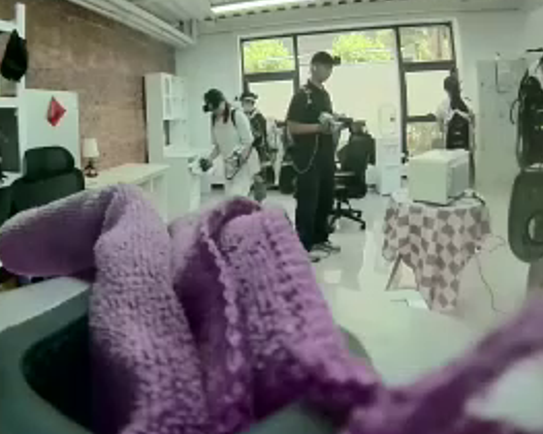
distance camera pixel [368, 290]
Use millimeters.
2611mm

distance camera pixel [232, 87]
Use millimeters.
5049mm

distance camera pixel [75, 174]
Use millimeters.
1770mm

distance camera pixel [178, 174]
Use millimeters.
4222mm

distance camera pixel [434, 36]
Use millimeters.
4666mm

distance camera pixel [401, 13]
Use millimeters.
4381mm

